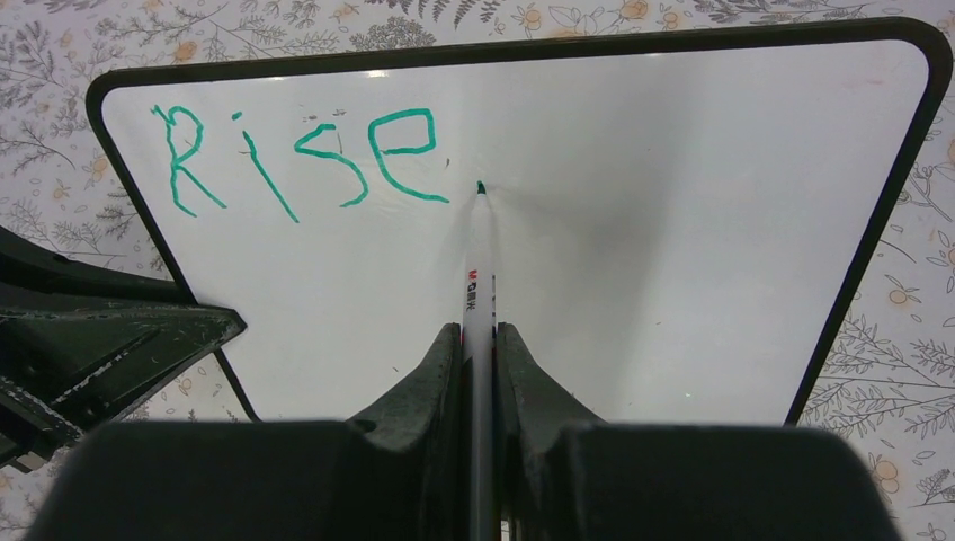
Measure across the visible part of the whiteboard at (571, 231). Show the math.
Actual span ≈ 29.3 cm
Edge pixels: (151, 231), (865, 231)
Span in the image = 865 - 151 = 714 px
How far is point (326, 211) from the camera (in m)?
0.200
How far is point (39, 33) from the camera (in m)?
0.443
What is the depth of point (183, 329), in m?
0.229
